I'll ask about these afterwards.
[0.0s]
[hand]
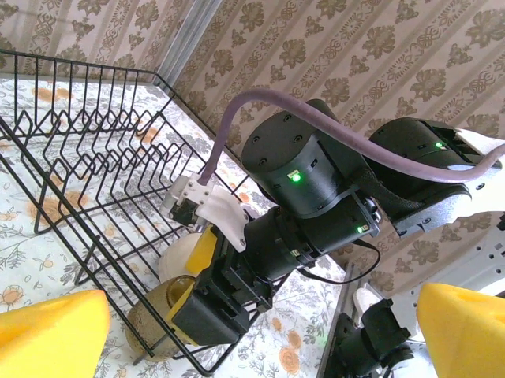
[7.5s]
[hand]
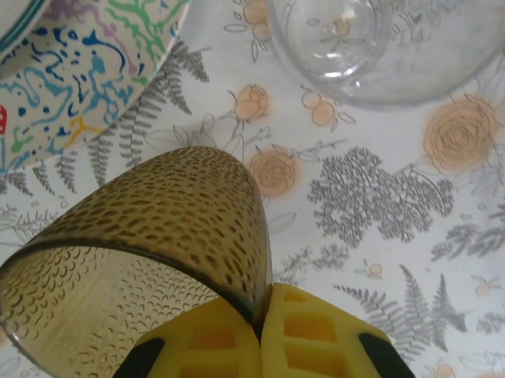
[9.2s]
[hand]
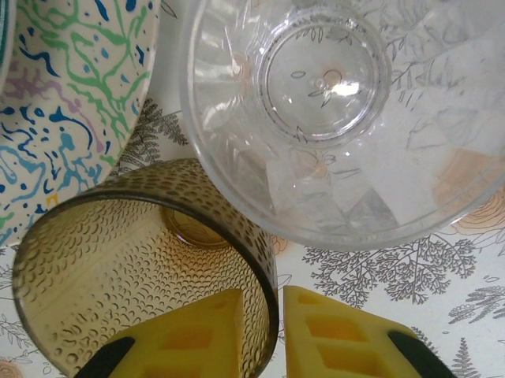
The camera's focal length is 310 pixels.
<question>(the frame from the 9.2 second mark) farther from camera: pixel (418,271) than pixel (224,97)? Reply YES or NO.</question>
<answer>YES</answer>
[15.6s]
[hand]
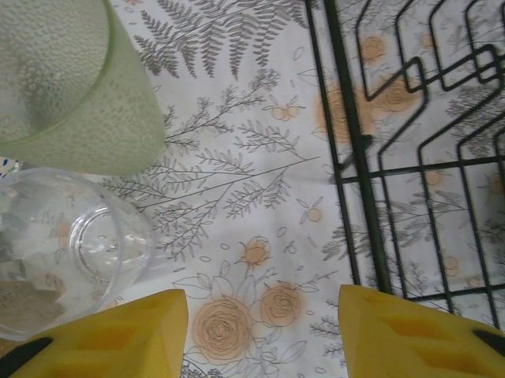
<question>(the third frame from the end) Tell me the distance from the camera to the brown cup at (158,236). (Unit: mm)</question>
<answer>70</answer>
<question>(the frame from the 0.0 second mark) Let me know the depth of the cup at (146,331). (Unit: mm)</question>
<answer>313</answer>
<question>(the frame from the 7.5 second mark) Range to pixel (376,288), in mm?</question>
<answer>196</answer>
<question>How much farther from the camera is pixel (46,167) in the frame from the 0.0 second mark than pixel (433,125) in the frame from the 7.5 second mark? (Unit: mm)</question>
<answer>273</answer>
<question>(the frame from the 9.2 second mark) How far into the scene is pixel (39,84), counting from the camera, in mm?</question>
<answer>128</answer>
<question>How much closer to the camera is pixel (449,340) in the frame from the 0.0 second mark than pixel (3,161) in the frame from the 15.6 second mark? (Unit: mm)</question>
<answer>119</answer>
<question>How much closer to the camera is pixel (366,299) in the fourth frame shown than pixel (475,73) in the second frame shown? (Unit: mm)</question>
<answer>81</answer>
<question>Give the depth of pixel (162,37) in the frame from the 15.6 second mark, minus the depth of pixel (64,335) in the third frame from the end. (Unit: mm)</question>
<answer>129</answer>
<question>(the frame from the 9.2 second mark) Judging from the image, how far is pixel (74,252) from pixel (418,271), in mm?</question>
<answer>158</answer>
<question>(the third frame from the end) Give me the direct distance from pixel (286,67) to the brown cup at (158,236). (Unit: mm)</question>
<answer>122</answer>
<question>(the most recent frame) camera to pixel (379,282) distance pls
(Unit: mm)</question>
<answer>208</answer>
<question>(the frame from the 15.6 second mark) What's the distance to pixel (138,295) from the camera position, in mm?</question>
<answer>204</answer>
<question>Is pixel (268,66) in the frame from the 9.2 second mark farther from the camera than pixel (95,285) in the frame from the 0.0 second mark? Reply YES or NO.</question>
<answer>NO</answer>
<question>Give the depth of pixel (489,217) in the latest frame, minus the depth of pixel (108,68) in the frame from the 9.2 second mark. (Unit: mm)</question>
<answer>93</answer>
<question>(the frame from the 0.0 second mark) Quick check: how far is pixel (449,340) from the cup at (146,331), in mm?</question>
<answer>304</answer>
